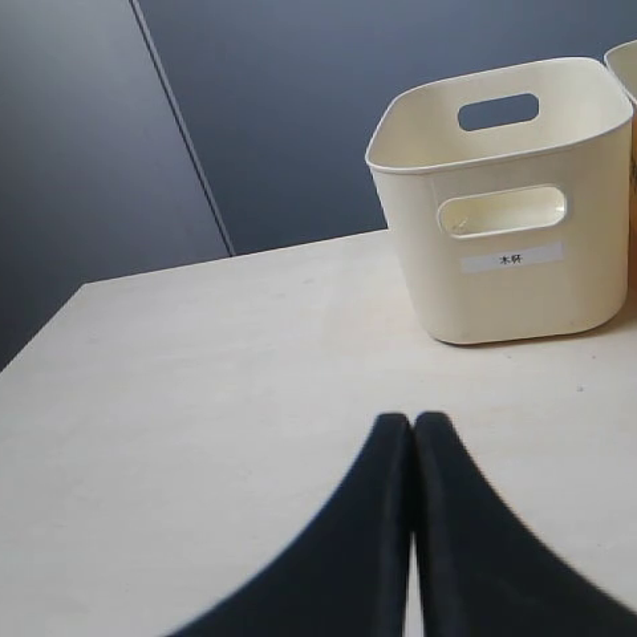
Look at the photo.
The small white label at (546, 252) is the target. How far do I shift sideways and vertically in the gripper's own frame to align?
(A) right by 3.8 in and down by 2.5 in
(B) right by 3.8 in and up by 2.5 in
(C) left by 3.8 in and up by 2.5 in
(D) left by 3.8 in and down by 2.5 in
A
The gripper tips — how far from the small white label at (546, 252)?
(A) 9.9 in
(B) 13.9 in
B
